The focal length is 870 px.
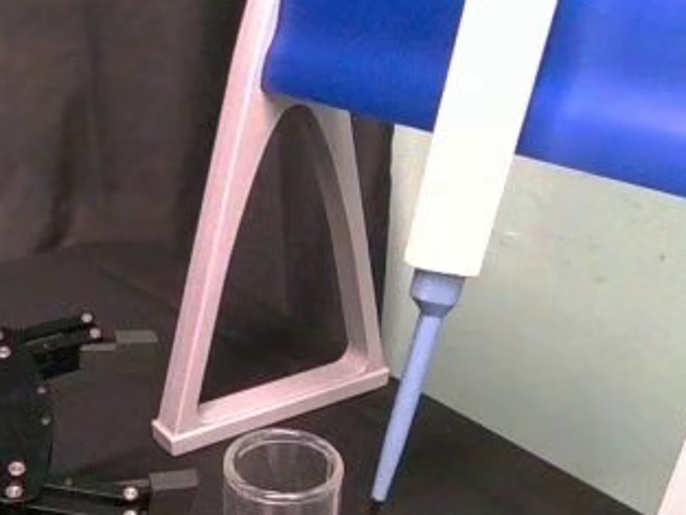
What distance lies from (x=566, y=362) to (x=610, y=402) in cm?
5.3

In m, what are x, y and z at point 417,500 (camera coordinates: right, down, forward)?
(0.039, 0.130, 0.467)

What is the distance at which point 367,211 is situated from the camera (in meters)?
0.908

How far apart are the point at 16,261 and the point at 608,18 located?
0.573m

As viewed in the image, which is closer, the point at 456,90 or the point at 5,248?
the point at 456,90

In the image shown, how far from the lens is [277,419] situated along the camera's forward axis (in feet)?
1.740

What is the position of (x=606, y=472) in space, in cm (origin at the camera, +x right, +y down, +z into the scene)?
(24.3, 20.3, 84.7)

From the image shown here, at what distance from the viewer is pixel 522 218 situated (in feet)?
2.777

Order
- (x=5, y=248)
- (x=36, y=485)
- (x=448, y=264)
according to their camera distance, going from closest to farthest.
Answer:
(x=36, y=485), (x=448, y=264), (x=5, y=248)

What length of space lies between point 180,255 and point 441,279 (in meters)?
0.490

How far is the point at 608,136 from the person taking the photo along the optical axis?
30.7cm

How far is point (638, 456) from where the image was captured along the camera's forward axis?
81.7 cm

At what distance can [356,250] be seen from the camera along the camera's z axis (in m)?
0.533

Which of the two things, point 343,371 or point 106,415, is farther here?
point 343,371

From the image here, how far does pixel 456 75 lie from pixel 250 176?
0.175 m

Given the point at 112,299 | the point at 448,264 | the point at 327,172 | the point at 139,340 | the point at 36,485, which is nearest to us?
the point at 36,485

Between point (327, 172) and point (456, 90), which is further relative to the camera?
point (327, 172)

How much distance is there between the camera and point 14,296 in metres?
0.667

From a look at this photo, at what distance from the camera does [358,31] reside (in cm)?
39.7

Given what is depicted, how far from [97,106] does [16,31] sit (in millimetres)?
96

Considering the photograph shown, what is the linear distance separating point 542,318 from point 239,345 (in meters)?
0.357

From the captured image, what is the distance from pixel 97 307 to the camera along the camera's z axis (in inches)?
26.01

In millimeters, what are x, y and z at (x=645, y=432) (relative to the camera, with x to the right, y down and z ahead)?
(264, 156, 806)
